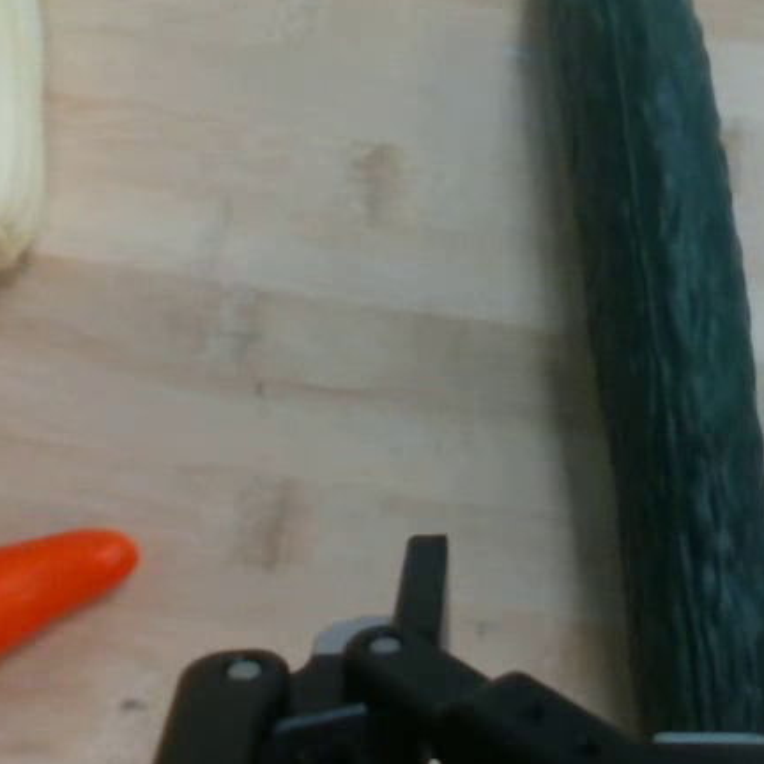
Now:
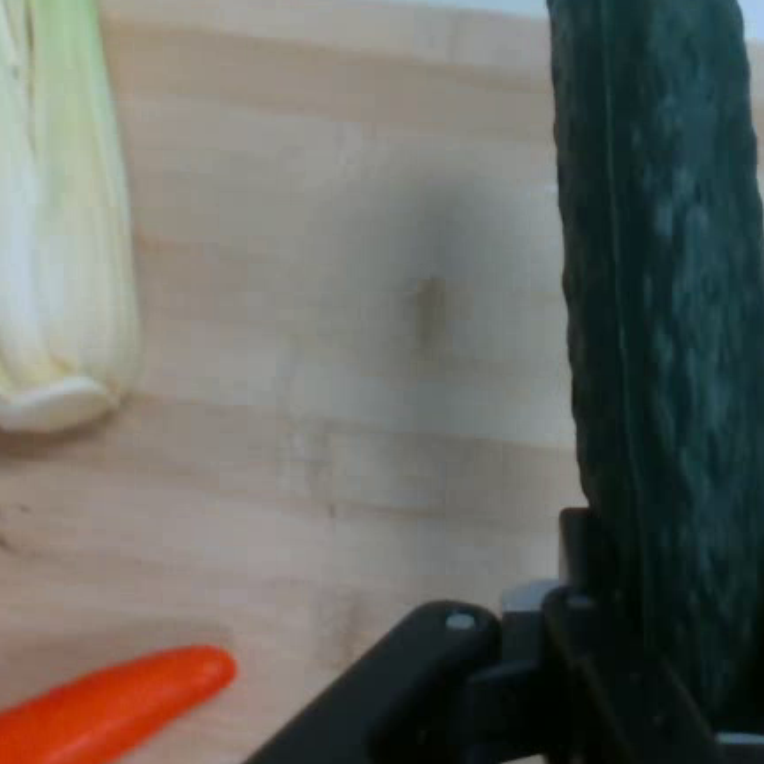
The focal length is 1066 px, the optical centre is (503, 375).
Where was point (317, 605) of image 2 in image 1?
[240, 492]
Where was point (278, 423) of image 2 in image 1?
[201, 292]
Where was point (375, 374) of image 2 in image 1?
[314, 242]
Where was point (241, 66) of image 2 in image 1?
out of view
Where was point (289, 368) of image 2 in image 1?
[216, 234]
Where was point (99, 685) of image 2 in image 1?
out of view
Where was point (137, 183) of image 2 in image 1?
[52, 34]
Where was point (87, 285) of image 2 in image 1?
out of view
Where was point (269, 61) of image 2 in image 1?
out of view
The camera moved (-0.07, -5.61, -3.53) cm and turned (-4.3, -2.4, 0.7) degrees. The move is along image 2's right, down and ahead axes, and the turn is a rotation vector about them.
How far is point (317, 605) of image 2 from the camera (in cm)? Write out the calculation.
In image 1: (240, 492)
Lens distortion: small
Without the rotation = (240, 492) rotated by (4.3, 2.4, -0.7) degrees = (289, 414)
Shift in y = 414 - 605 = -191 px
Pixels from centre = 414 - 375 = 39 px
Depth = (focal length * move down - pixels from centre * move ahead) / shift = (1066 * (-5.61) - 39 * (-3.53)) / (-191) = (-5980.26 - (-137.67)) / (-191) = -5842.59 / (-191) = 30.6 cm
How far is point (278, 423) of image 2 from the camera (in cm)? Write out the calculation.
In image 1: (201, 292)
Lens distortion: small
Without the rotation = (201, 292) rotated by (4.3, 2.4, -0.7) degrees = (245, 216)
Shift in y = 216 - 423 = -207 px
Pixels from centre = 216 - 375 = -159 px
Depth = (focal length * move down - pixels from centre * move ahead) / shift = (1066 * (-5.61) - (-159) * (-3.53)) / (-207) = (-5980.26 - 561.27) / (-207) = -6541.53 / (-207) = 31.6 cm
